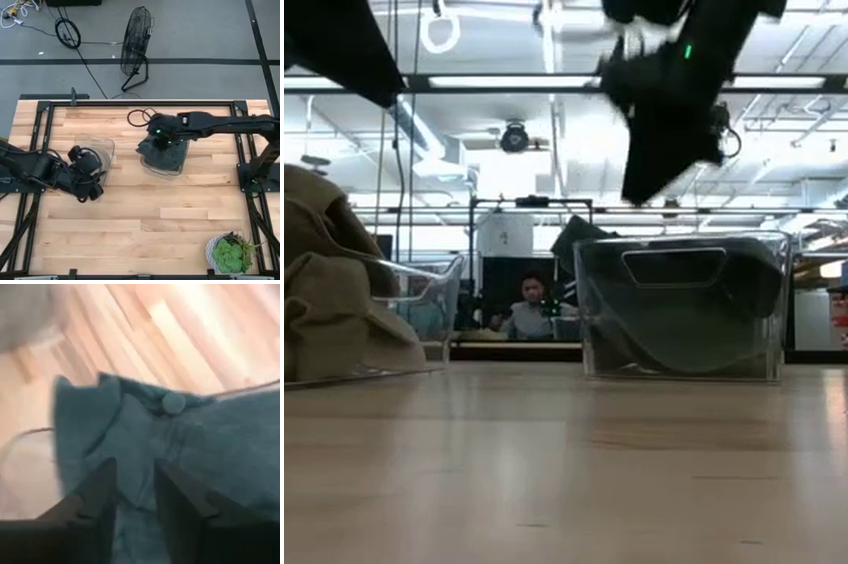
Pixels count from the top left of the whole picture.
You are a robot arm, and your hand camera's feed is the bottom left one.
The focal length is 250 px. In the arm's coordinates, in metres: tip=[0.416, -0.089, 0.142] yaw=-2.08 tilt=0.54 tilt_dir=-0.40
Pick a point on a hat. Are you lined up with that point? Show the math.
Hat: at (194, 452)
Where the gripper would land: (137, 468)
Gap right in the image ≈ 0.035 m
Gap up in the image ≈ 0.009 m
Image right, in the arm's axes = (cos(yaw), sin(yaw)) = (cos(-2.08), sin(-2.08)) = (-0.487, -0.873)
Image up, in the arm's axes = (-sin(yaw), cos(yaw)) = (0.873, -0.487)
Move = gap right × image right + gap up × image up = 0.035 × (-0.487, -0.873) + 0.009 × (0.873, -0.487) = (-0.009, -0.035) m
Target = tip + move = (0.416, -0.089) + (-0.009, -0.035) = (0.407, -0.124) m
Length of the move = √((-0.009)² + (-0.035)²) = 0.036 m
Lined up (within 0.02 m)? 0.036 ≥ 0.02, so no
